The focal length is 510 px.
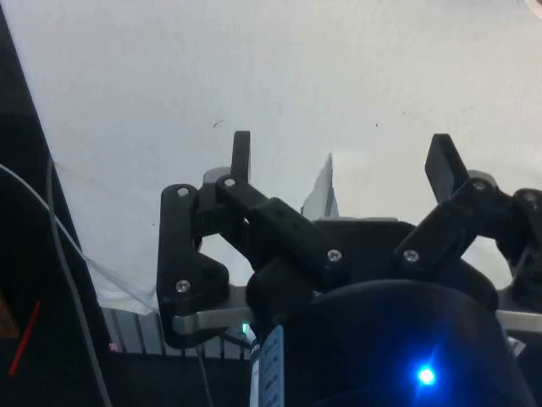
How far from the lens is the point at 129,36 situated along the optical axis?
576 mm

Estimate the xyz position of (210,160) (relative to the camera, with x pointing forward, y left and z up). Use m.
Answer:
(0.701, 0.085, 0.071)

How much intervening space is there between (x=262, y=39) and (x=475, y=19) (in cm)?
22.4

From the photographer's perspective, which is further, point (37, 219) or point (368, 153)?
point (37, 219)

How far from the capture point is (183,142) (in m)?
0.679

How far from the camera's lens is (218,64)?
0.595 m

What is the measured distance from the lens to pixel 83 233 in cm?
82.8

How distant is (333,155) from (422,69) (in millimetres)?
157

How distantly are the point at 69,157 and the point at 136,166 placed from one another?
3.62 inches

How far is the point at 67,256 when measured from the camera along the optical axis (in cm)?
87.8

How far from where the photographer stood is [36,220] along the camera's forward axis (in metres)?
0.972

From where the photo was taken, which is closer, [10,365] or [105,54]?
[105,54]

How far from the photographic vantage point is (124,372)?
42.41 inches

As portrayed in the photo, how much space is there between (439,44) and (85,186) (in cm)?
51.1

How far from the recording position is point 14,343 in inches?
44.21

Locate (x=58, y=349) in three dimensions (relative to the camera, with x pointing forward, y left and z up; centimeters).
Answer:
(111.5, 46.1, -29.4)

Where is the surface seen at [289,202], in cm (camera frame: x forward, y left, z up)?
(75.1, -2.4, 1.5)

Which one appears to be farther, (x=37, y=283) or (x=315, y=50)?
(x=37, y=283)

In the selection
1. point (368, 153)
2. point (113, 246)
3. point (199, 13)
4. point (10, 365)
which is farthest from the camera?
point (10, 365)

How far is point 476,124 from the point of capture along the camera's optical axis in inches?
25.01

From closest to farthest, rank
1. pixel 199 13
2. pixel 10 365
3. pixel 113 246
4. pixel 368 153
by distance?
pixel 199 13 < pixel 368 153 < pixel 113 246 < pixel 10 365

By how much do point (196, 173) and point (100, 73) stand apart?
0.181m

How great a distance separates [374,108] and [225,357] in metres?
0.620
